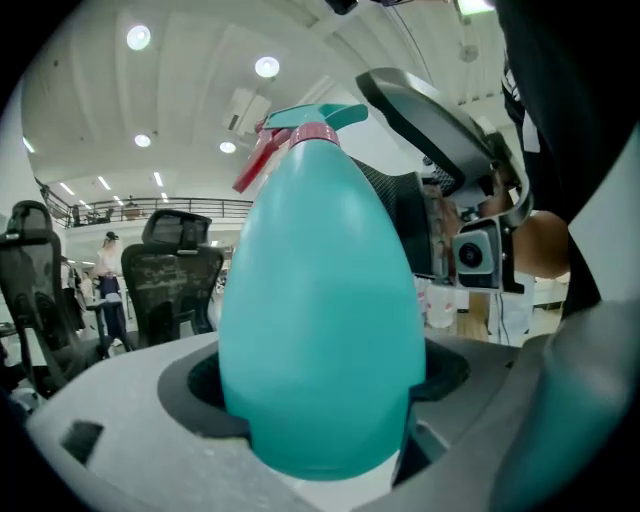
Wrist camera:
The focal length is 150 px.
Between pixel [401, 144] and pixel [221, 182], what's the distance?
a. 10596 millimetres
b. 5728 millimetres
b
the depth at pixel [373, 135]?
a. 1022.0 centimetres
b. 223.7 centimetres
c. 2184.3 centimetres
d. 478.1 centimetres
b
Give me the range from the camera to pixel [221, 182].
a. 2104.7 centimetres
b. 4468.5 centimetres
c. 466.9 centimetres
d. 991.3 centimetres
c
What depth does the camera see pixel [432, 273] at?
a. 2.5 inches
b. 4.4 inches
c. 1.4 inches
b
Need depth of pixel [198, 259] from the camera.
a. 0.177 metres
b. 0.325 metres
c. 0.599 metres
c
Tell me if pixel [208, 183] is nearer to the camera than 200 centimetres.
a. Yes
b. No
b
